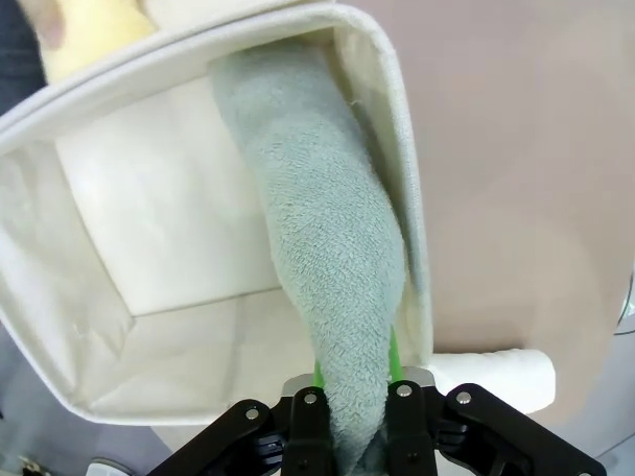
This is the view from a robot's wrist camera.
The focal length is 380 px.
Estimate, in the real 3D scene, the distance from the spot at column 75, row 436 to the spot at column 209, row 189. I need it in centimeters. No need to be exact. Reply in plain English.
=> Just about 271 centimetres.
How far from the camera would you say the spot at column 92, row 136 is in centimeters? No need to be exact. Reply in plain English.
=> It's 27 centimetres away.
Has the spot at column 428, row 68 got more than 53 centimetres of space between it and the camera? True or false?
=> False
